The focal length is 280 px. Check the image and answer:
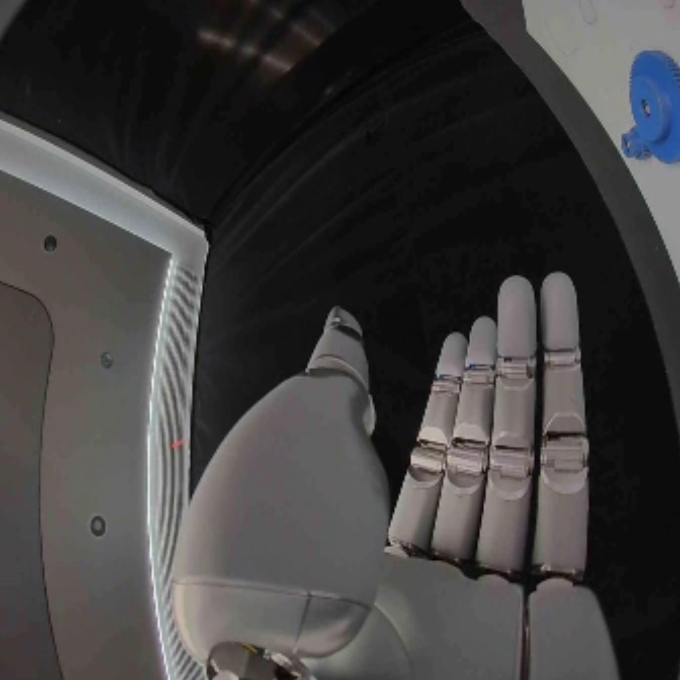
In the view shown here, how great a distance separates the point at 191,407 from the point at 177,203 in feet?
3.54

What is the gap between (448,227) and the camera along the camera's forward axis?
24.92 inches

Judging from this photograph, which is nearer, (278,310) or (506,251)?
(506,251)

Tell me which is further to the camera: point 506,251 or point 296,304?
point 296,304

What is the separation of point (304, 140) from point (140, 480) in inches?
59.43

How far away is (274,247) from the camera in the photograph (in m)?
1.12

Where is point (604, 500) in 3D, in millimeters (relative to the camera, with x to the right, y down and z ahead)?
(451, 204, 291)

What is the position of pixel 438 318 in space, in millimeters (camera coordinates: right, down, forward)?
(220, -43, 597)

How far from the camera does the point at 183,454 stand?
1.25m

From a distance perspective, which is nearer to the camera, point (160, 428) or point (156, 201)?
point (160, 428)

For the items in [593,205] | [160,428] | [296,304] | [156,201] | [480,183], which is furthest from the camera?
[156,201]

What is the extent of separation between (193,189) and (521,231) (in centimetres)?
176.0

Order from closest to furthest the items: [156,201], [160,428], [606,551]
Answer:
1. [606,551]
2. [160,428]
3. [156,201]

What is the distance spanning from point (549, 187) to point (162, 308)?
174.7 cm

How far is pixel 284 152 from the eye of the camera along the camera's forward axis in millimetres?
1305

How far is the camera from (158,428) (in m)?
1.22

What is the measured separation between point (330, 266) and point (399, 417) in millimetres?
451

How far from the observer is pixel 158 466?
1158 mm

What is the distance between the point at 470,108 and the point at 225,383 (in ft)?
3.97

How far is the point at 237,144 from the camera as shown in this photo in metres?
1.33

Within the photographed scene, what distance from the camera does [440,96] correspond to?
2.491 feet

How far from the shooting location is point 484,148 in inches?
24.18

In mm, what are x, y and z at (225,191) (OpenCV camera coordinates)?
(-710, -747, 1576)
